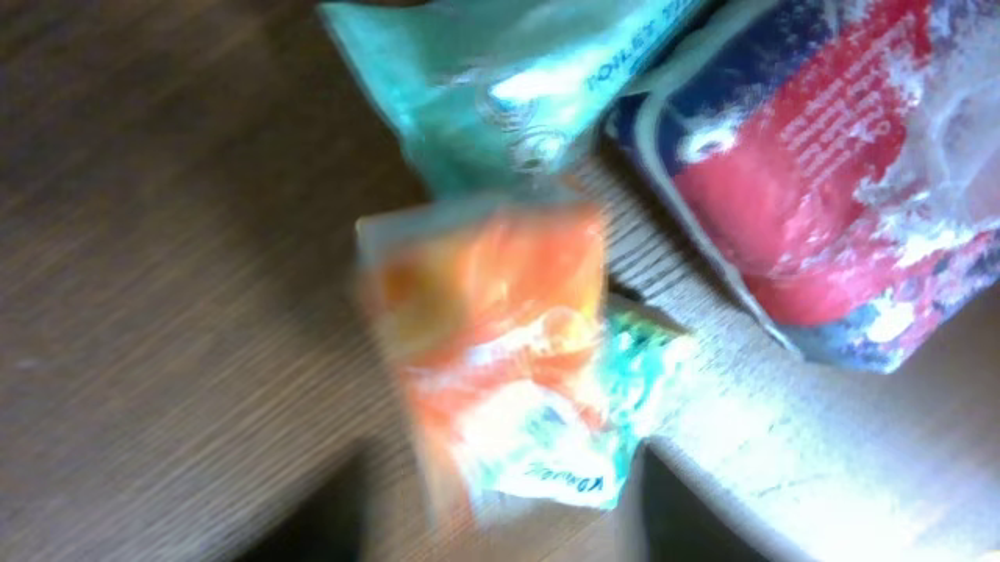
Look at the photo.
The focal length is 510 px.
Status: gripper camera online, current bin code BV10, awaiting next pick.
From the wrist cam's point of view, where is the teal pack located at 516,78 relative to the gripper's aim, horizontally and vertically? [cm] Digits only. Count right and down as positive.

[0.5, -6.5]

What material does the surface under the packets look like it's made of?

Wood

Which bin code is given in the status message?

Bin code BV10

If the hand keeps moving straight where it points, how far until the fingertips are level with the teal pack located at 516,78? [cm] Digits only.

5.3

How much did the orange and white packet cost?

I can't tell its cost from the photo.

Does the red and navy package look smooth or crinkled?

It looks crinkled, with shiny creases across its surface.

